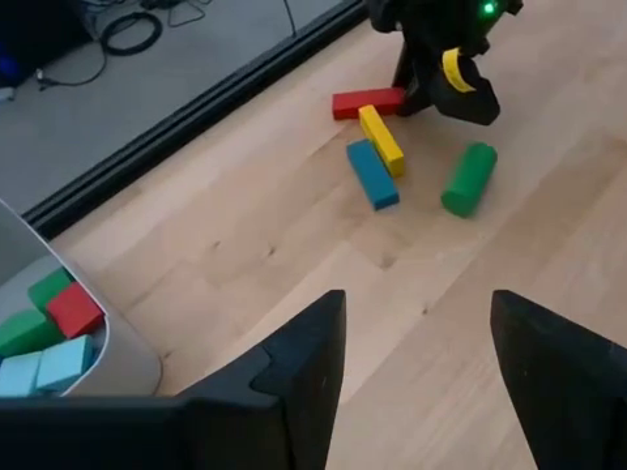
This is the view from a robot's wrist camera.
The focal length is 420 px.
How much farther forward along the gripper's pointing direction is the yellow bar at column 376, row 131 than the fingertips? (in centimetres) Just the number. 30.8
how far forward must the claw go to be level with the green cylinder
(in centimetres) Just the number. 25.0
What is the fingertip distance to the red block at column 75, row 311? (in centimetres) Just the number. 31.5
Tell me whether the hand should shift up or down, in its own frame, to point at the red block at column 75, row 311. down
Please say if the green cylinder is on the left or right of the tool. right
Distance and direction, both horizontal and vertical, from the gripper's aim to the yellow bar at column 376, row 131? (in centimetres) left by 1.0, up by 1.5
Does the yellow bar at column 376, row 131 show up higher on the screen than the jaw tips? yes
